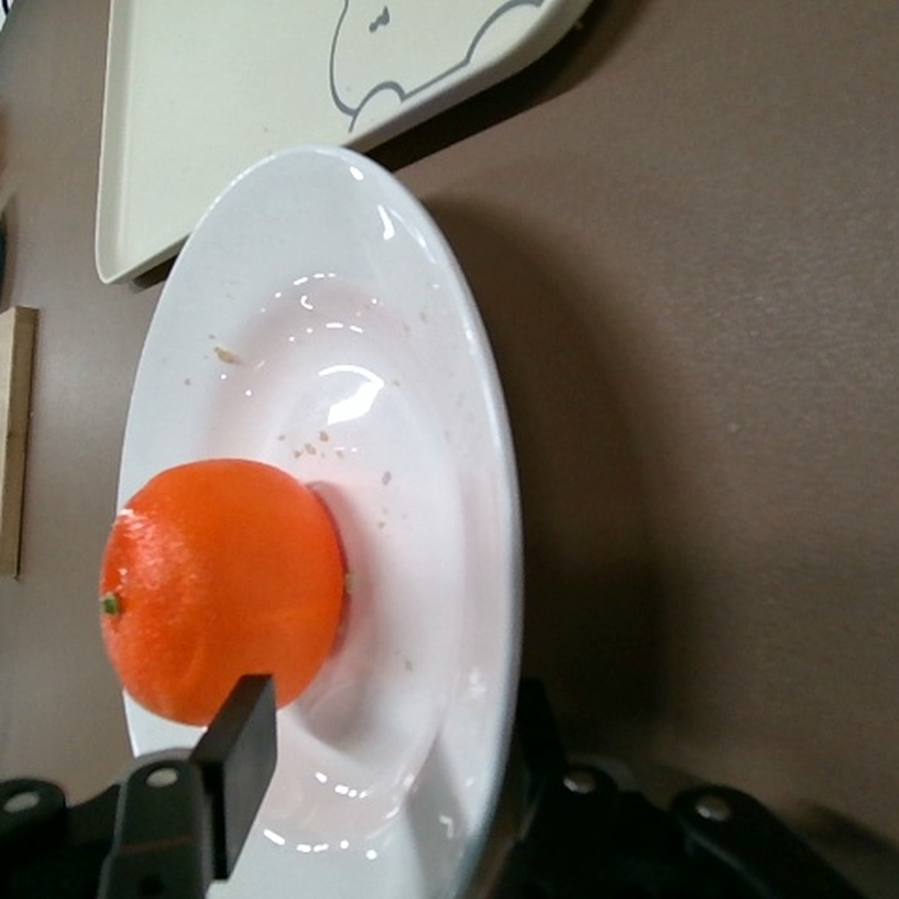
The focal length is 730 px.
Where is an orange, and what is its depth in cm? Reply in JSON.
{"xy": [221, 581], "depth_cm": 18.6}
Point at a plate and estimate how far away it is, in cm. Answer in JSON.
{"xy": [317, 347], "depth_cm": 23.2}
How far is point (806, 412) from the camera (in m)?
0.120
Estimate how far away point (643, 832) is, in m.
0.108
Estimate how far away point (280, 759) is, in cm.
23.3
